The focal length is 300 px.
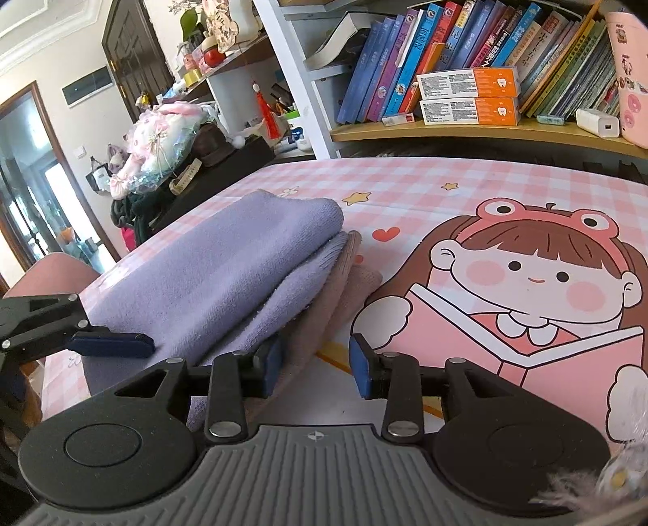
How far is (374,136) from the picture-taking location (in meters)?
0.472

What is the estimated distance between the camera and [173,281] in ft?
0.596

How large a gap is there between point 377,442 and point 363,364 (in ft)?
0.156

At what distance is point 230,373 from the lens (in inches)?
3.08

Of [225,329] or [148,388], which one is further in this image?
[225,329]

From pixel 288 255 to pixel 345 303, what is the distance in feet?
0.184

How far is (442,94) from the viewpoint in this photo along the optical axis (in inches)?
13.52

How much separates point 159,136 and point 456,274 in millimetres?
699

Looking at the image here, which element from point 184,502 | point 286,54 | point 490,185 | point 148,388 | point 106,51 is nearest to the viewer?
point 184,502

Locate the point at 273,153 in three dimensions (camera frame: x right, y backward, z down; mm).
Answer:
(-101, -724, -296)

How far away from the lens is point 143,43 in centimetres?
124.5

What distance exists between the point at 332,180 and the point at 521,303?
335 millimetres

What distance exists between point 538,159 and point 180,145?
0.696 meters

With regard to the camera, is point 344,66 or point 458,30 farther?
point 344,66

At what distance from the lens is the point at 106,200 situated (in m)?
2.129

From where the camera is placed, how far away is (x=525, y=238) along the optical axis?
19.1cm

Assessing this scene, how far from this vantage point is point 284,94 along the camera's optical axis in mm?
738

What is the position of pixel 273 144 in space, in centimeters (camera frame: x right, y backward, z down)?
(-10.3, -74.7, -33.1)

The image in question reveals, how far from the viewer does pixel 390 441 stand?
5.2 cm

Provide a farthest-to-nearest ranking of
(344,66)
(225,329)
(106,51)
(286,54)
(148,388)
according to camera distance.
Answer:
(106,51)
(344,66)
(286,54)
(225,329)
(148,388)

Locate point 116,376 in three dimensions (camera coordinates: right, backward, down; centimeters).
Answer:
(-11.8, -14.5, 6.4)

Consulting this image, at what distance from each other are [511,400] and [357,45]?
56.6cm
